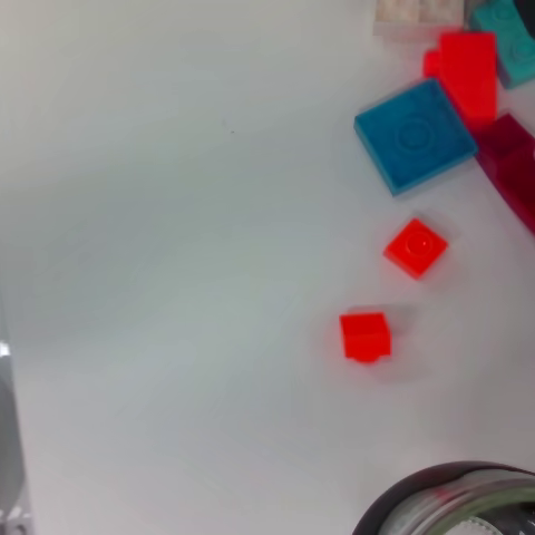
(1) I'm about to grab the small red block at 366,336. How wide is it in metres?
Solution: 0.016
